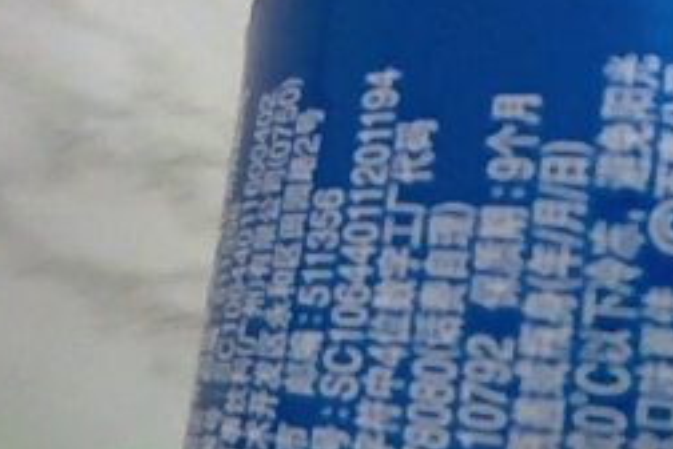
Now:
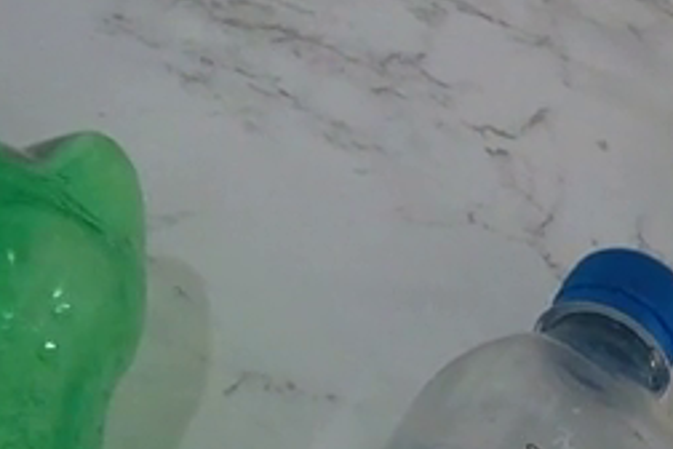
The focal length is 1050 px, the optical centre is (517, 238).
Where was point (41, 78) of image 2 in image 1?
[107, 418]
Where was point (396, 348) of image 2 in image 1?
out of view
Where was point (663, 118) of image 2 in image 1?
hidden
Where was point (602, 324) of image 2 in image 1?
out of view
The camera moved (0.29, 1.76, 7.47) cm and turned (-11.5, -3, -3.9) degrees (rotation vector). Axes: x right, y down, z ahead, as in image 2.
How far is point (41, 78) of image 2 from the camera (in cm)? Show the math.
Same point in image 1: (107, 418)
Lens distortion: small
With the camera's turn undone = (107, 418) rotated by (11.5, 3, 3.9) degrees = (170, 179)
Shift in x = 170 − 41 = 129 px
Pixels from centre = 170 − 517 = -347 px
Depth = (focal length × move right − pixels from centre × move ahead) / shift = (1050 × 0.29 − (-347) × 7.47) / 129 = (304.5 − (-2592.09)) / 129 = 2896.59 / 129 = 22.5 cm
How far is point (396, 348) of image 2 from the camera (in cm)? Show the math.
Same point in image 1: out of view, so can't triangulate
Depth ≈ 23.9 cm
